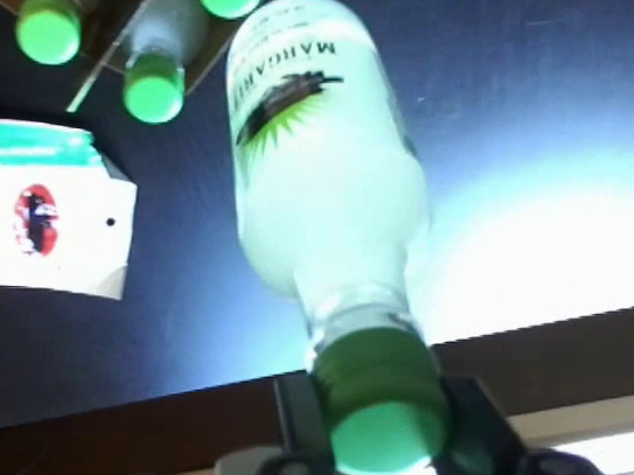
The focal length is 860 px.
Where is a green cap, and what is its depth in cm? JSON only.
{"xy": [375, 370], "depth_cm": 15.9}
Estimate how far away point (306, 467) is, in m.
0.129
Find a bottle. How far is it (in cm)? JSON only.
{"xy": [333, 201], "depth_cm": 19.6}
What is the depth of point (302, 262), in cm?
19.7
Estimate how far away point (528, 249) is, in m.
0.668
